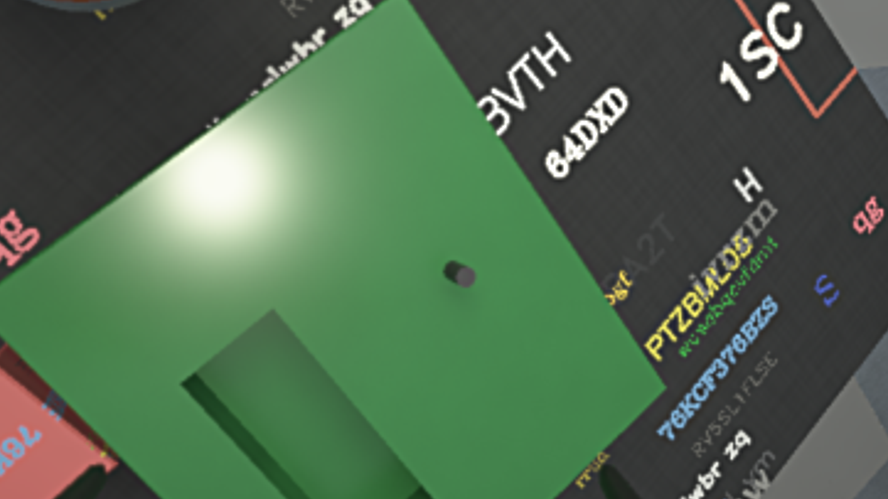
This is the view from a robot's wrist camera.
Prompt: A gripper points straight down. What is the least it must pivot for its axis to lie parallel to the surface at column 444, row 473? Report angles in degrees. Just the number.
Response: 90

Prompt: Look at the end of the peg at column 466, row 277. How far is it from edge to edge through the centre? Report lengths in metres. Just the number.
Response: 0.006

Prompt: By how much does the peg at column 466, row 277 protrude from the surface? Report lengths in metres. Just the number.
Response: 0.010

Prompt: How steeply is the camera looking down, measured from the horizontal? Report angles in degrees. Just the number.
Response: 67

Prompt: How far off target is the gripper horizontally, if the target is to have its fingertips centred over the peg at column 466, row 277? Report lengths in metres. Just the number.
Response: 0.052

